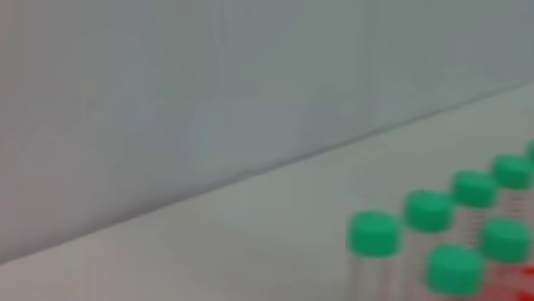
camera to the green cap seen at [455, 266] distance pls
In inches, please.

~13.0 in

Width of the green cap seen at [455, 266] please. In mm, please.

~21 mm

